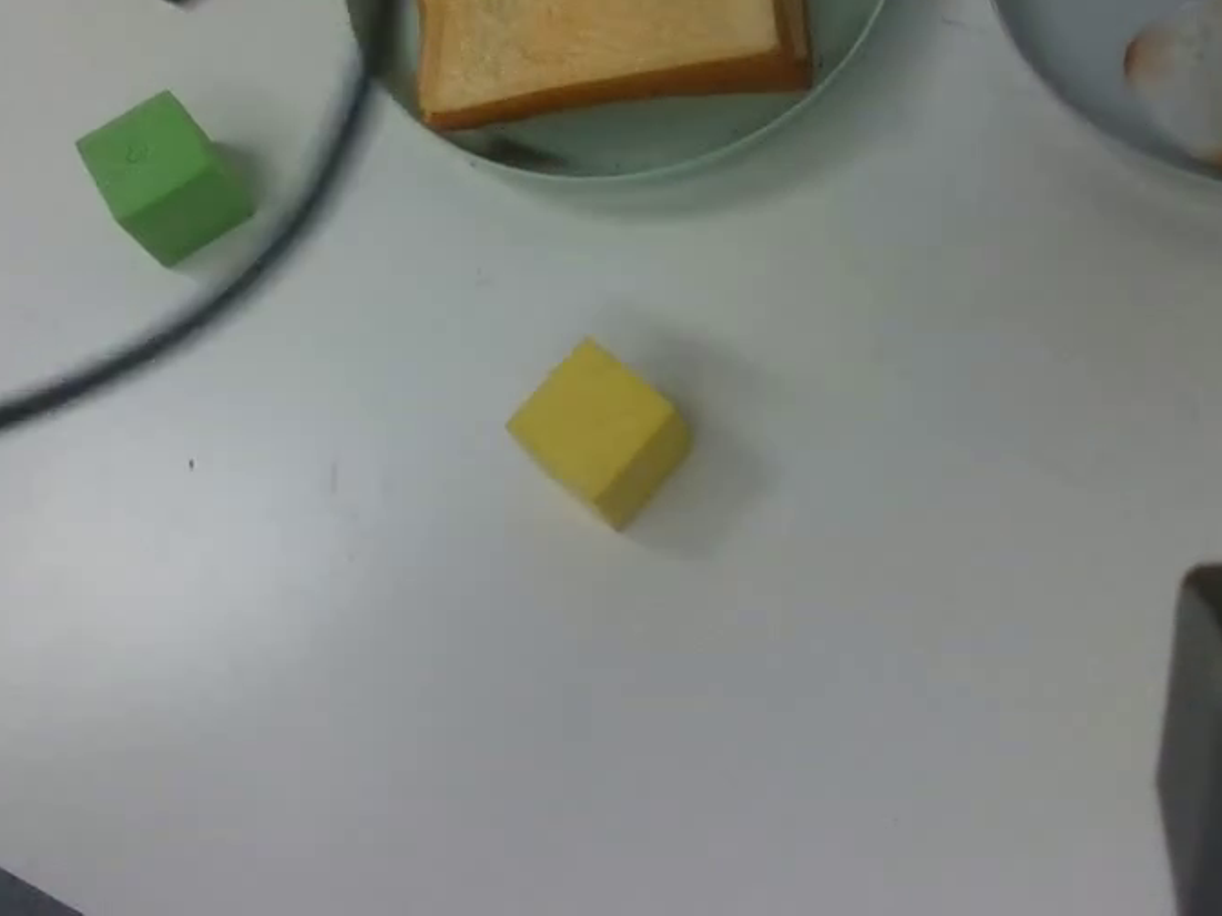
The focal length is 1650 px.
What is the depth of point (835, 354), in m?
0.492
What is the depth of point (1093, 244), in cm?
49.3
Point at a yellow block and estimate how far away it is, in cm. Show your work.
Location: (600, 430)
Edge pixels: (543, 383), (662, 482)
Apparent size = sqrt((662 - 543)^2 + (482 - 383)^2) = 155 px
True size ≈ 4.4 cm
Distance = focal length * true size / apparent size = 1650 * 4.4 / 155 = 46.8 cm
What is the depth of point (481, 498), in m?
0.491
